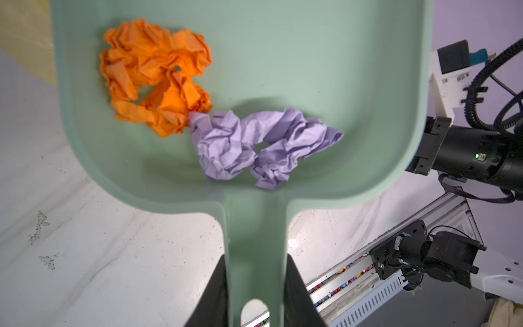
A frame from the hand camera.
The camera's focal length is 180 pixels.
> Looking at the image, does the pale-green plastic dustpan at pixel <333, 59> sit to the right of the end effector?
Yes
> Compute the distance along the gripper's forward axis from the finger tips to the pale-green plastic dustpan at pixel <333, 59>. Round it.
0.04 m
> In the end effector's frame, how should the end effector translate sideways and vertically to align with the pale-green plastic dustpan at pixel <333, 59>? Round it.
Right by 0.04 m, up by 0.09 m
